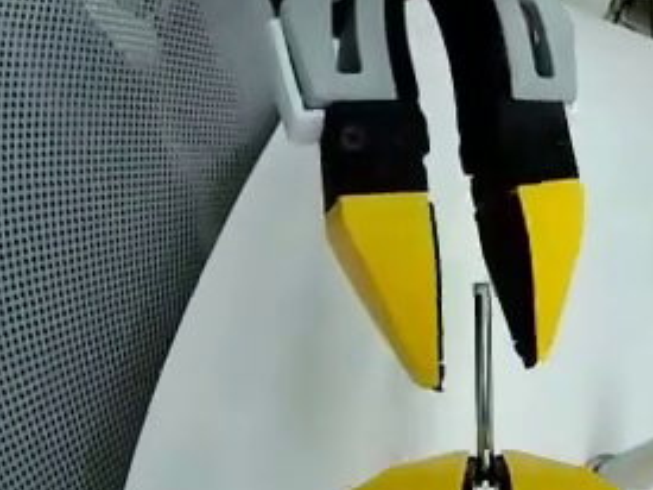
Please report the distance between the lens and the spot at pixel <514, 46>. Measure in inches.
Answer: 4.7 inches
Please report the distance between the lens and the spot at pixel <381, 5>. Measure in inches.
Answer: 4.4 inches
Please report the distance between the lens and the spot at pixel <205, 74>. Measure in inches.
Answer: 10.1 inches
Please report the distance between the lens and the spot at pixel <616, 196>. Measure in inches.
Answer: 10.7 inches
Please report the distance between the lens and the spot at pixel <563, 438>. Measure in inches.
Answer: 7.4 inches
